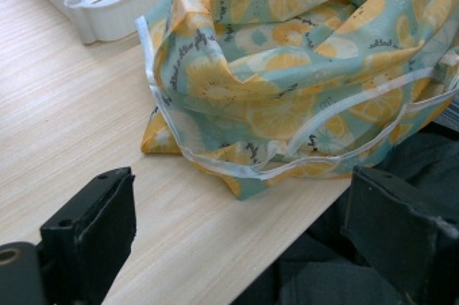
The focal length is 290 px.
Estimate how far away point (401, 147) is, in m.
0.301
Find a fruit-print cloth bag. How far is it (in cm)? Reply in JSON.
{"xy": [297, 84], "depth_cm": 13.9}
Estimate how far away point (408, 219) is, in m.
0.069
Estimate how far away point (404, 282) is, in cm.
7.0
